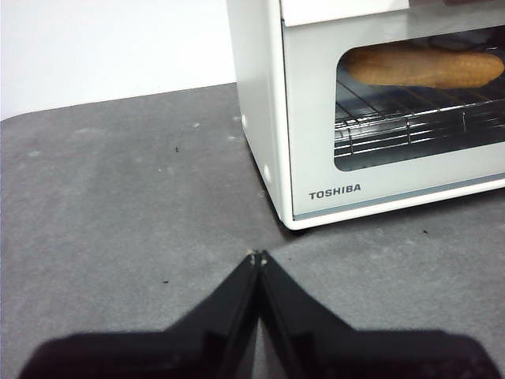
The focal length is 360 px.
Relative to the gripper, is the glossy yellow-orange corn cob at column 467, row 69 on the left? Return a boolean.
false
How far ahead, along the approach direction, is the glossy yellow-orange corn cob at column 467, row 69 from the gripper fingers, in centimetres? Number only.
17.9
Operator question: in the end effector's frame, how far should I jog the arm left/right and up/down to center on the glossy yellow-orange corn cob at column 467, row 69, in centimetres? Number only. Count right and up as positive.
15.5, 6.1
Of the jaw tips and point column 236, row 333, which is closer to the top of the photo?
the jaw tips
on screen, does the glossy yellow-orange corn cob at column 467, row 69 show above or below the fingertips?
above
